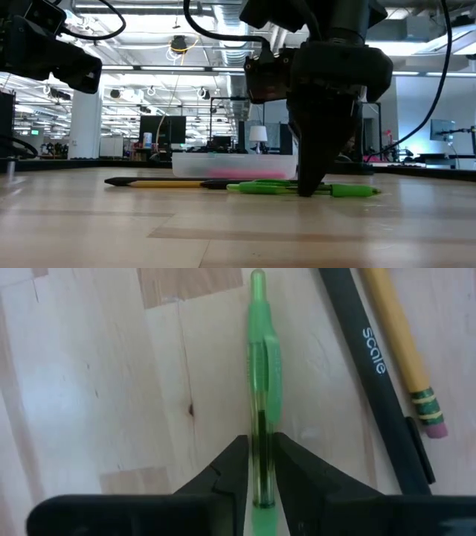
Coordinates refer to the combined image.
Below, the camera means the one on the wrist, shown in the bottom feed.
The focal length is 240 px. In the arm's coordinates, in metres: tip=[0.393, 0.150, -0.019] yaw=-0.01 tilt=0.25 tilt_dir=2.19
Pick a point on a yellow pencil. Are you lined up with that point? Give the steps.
Yellow pencil: at (403, 343)
Where the gripper would land: (261, 445)
Error right in the picture ≈ 0.050 m
Error up in the picture ≈ 0.043 m
Picture right, in the arm's axes = (cos(yaw), sin(yaw)) = (cos(-0.01), sin(-0.01)) = (1.000, -0.010)
Picture up, in the arm's axes = (-sin(yaw), cos(yaw)) = (0.010, 1.000)
Move = error right × picture right + error up × picture up = 0.050 × (1.000, -0.010) + 0.043 × (0.010, 1.000) = (0.050, 0.042) m
Goal = tip + move = (0.393, 0.150) + (0.050, 0.042) = (0.443, 0.192) m
Length of the move = √(0.050² + 0.042²) = 0.065 m
Lined up (within 0.02 m)? 0.065 ≥ 0.02, so no
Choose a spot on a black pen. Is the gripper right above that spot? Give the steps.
Black pen: at (372, 350)
Where the gripper would land: (261, 445)
Error right in the picture ≈ 0.040 m
Error up in the picture ≈ 0.040 m
Picture right, in the arm's axes = (cos(yaw), sin(yaw)) = (cos(-0.01), sin(-0.01)) = (1.000, -0.010)
Picture up, in the arm's axes = (-sin(yaw), cos(yaw)) = (0.010, 1.000)
Move = error right × picture right + error up × picture up = 0.040 × (1.000, -0.010) + 0.040 × (0.010, 1.000) = (0.040, 0.040) m
Goal = tip + move = (0.393, 0.150) + (0.040, 0.040) = (0.433, 0.190) m
Length of the move = √(0.040² + 0.040²) = 0.057 m
Lined up (within 0.02 m)? 0.057 ≥ 0.02, so no
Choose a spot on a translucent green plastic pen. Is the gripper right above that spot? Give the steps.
Translucent green plastic pen: at (261, 356)
Where the gripper would land: (261, 445)
Error right in the picture ≈ 0.001 m
Error up in the picture ≈ 0.038 m
Picture right, in the arm's axes = (cos(yaw), sin(yaw)) = (cos(-0.01), sin(-0.01)) = (1.000, -0.010)
Picture up, in the arm's axes = (-sin(yaw), cos(yaw)) = (0.010, 1.000)
Move = error right × picture right + error up × picture up = 0.001 × (1.000, -0.010) + 0.038 × (0.010, 1.000) = (0.001, 0.038) m
Goal = tip + move = (0.393, 0.150) + (0.001, 0.038) = (0.394, 0.188) m
Length of the move = √(0.001² + 0.038²) = 0.038 m
Lined up (within 0.02 m)? 0.038 ≥ 0.02, so no
